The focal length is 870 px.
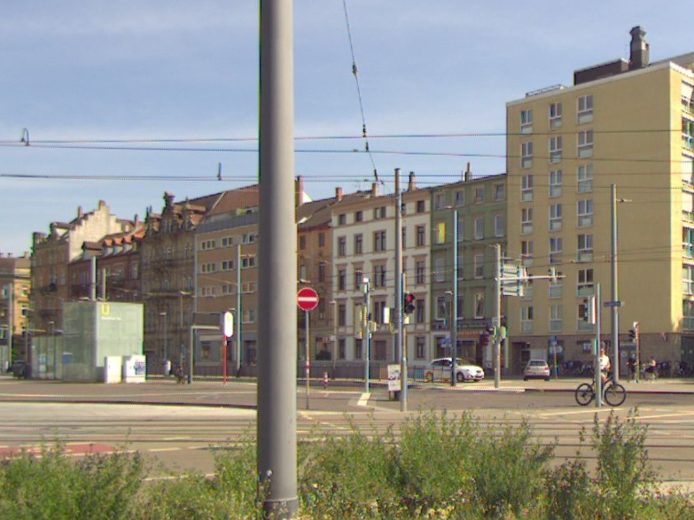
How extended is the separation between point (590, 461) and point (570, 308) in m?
64.6

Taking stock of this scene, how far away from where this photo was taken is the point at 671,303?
209 ft

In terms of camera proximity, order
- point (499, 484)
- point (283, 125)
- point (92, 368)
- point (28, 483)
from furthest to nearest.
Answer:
point (92, 368), point (499, 484), point (283, 125), point (28, 483)

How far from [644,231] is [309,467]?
204ft

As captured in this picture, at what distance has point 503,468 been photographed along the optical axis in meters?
7.09

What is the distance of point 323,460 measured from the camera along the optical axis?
7.65 meters

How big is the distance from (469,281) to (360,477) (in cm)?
7159

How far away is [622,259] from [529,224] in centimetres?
957

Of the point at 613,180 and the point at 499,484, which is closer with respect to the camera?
the point at 499,484

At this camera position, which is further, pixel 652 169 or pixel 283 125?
pixel 652 169

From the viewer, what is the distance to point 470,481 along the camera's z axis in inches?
288

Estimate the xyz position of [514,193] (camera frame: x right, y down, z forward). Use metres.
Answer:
(14.52, -5.48, 74.58)

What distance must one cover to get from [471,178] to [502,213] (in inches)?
196

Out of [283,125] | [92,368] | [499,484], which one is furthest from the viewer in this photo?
[92,368]

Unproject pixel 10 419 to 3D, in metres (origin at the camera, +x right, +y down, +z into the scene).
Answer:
(-7.13, 3.31, 19.36)

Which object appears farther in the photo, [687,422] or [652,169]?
[652,169]

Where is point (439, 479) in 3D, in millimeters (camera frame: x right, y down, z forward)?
(781, 1777, 7191)

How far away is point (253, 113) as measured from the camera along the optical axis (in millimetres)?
6466

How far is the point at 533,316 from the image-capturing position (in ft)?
237

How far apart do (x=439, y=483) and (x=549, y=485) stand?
0.97 meters

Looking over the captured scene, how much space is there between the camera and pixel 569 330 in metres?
69.4

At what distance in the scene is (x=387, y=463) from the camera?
25.2 ft

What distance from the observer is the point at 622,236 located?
6625cm
